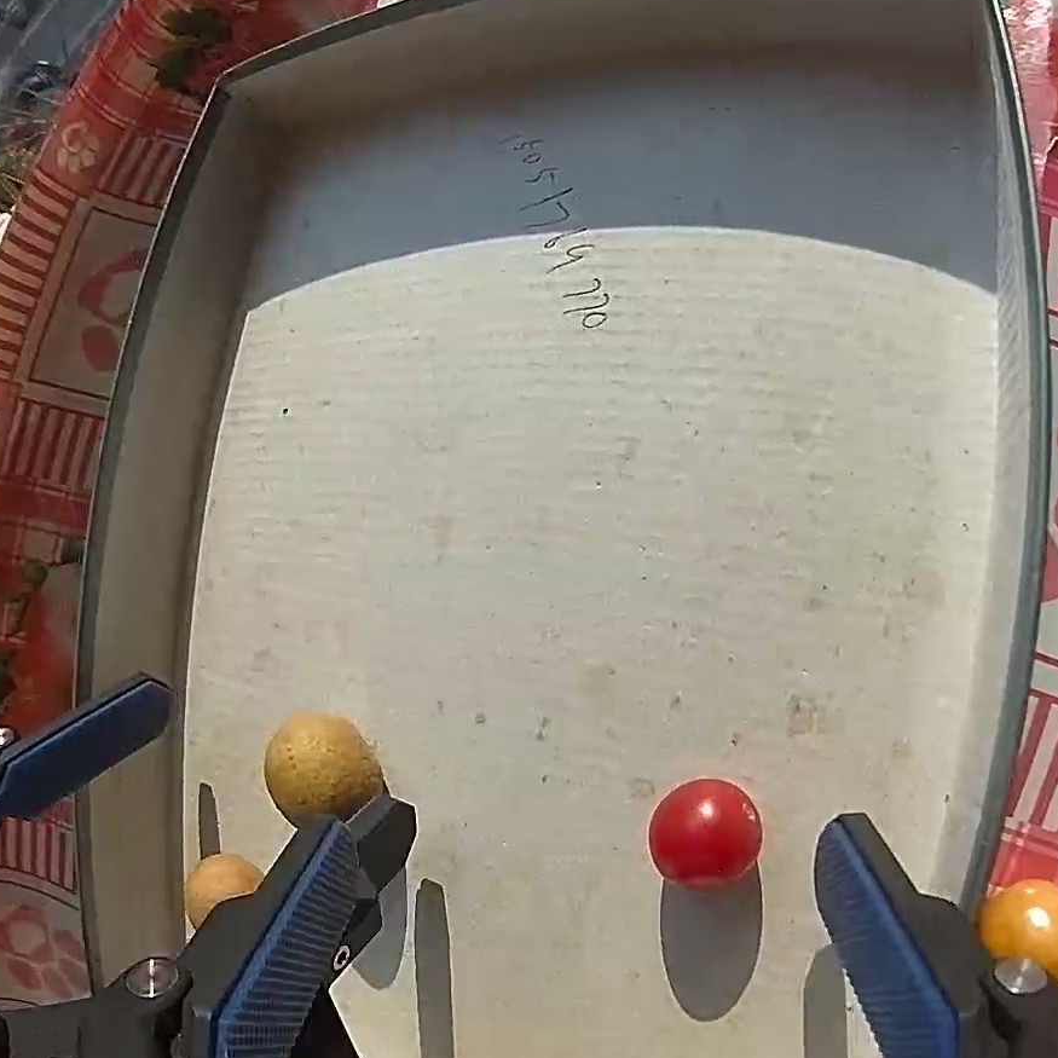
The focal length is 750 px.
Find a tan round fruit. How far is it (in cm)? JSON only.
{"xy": [322, 767], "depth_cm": 14.3}
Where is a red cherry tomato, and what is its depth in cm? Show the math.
Position in the image: (706, 831)
Edge pixels: (647, 833), (762, 833)
Size in pixels = 762 - 647 = 115 px
Real size ~ 2.0 cm
Distance from the camera = focal length * real size / size in pixels = 750 * 2.0 / 115 = 13.0 cm
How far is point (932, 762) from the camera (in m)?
0.12
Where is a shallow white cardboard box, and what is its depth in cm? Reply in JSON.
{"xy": [603, 535], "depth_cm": 14.4}
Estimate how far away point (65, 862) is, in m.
0.21
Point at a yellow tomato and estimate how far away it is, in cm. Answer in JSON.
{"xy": [1035, 930], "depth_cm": 10.2}
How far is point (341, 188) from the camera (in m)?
0.17
